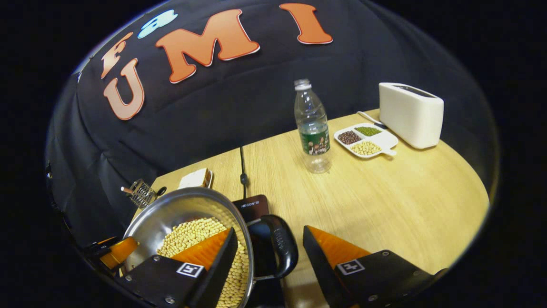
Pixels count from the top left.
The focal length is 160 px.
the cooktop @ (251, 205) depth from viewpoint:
23.6 cm
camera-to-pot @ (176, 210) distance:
20.3 cm
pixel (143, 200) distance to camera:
35.0 cm
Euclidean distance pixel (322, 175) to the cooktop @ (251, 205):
17.3 cm
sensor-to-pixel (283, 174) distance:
36.6 cm
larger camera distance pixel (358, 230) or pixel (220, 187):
pixel (220, 187)
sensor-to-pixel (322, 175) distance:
32.2 cm
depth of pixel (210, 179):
40.9 cm
